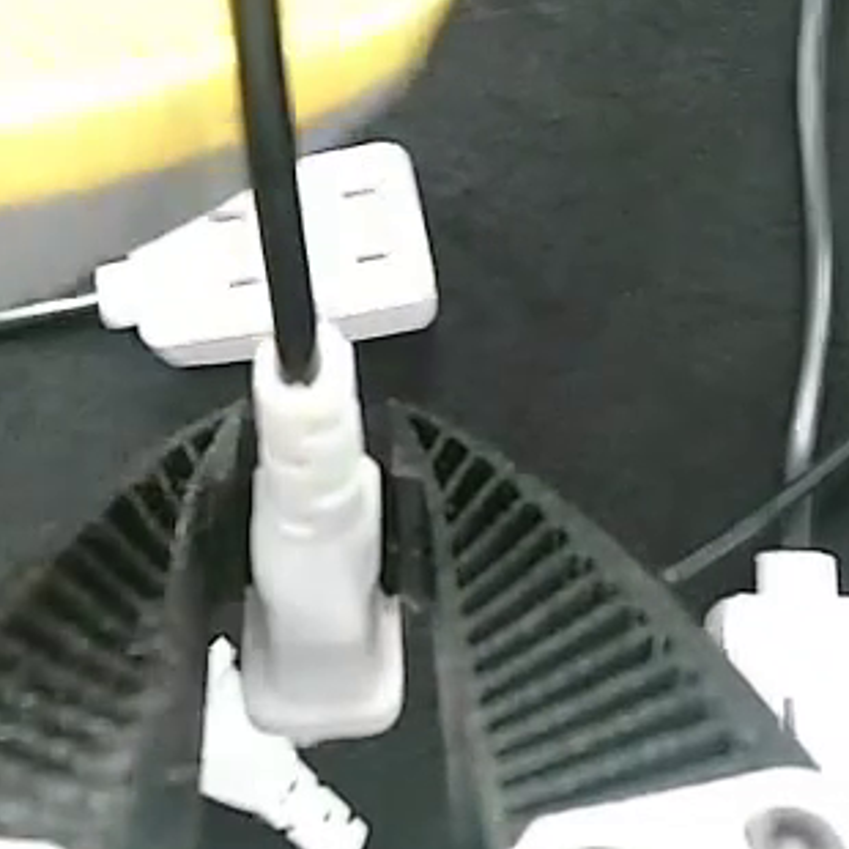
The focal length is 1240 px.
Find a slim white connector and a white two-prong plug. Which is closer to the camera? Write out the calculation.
Slim white connector: pixel (321, 620), depth ≈ 11.8 cm
White two-prong plug: pixel (193, 291), depth ≈ 21.0 cm
Compare the depths: 11.8 < 21.0
Closer: slim white connector
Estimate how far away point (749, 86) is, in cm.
23.8
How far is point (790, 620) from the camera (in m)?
0.19
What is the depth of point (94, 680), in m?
0.09
